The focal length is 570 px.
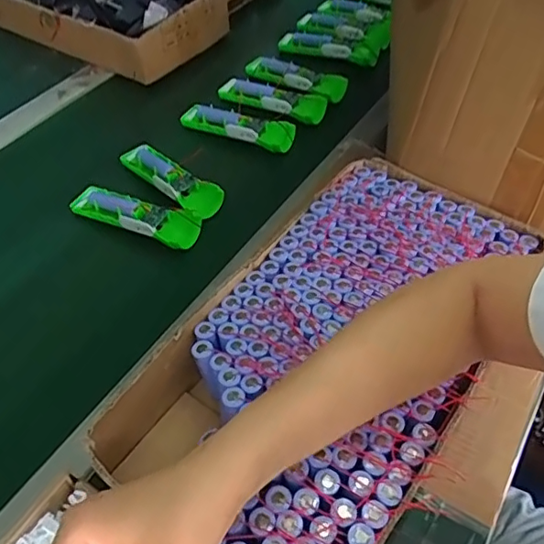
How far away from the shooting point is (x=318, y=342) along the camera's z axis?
0.480m

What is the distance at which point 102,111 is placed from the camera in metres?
0.785

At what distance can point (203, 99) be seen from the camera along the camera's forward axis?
77.7 centimetres

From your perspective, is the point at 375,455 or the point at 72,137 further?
the point at 72,137

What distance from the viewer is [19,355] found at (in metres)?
0.731

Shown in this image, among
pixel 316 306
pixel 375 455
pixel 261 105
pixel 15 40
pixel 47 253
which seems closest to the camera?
pixel 375 455

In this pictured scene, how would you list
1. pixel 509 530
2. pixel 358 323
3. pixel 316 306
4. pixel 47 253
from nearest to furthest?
1. pixel 358 323
2. pixel 316 306
3. pixel 509 530
4. pixel 47 253

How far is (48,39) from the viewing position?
864mm

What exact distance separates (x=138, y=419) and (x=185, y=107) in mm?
477

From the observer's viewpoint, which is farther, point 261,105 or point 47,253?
point 261,105

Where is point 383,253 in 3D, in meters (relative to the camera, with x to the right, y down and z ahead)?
(0.105, -0.018, 0.536)

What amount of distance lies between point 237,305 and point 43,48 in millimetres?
633

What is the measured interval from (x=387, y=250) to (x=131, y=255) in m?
0.311

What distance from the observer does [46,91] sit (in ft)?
2.696

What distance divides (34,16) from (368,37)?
1.633 ft

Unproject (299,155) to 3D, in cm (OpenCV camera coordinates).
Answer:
(3.6, -15.7, 76.0)

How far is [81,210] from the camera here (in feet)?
2.187

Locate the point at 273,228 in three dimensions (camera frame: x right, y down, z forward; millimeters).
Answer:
(2, -48, 623)

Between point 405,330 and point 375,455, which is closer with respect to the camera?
point 405,330

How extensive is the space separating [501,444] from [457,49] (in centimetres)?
34.4

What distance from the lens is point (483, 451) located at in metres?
0.496

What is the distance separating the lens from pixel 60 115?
760 mm

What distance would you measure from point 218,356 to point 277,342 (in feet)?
0.168
